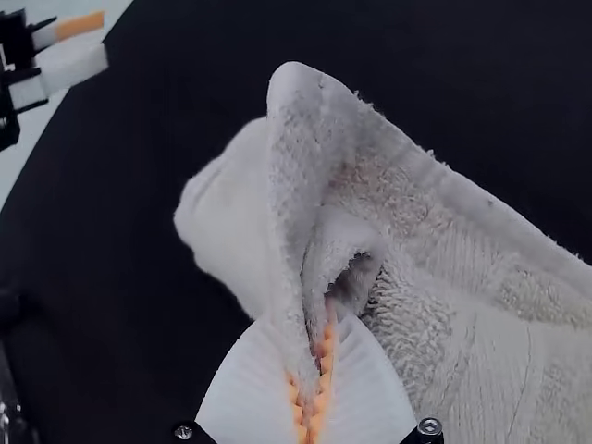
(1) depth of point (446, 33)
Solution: Approx. 9.6 inches
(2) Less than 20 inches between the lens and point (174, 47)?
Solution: Yes
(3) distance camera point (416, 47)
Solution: Approx. 9.9 inches
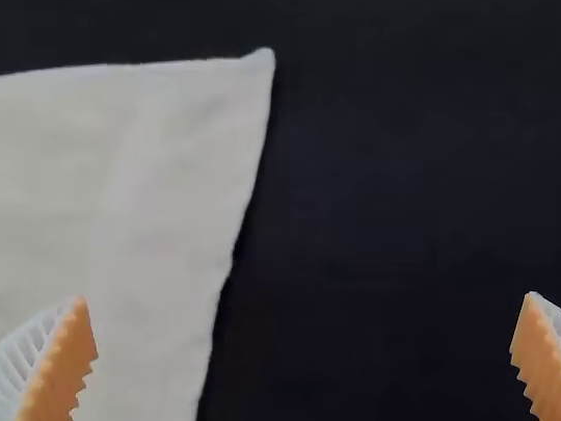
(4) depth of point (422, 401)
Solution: Approx. 8.7 inches
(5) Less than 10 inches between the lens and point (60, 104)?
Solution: No
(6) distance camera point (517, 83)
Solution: Approx. 11.2 inches
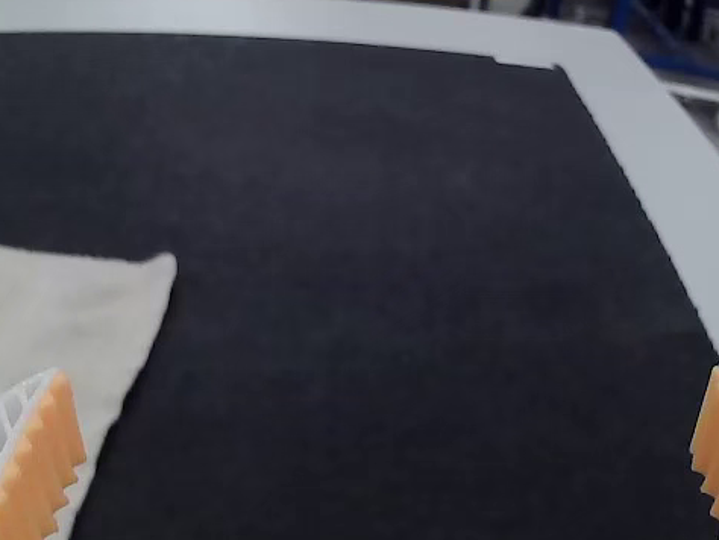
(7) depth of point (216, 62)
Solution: Approx. 31.3 inches
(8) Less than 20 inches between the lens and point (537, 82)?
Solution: No
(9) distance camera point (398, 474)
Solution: Approx. 14.0 inches
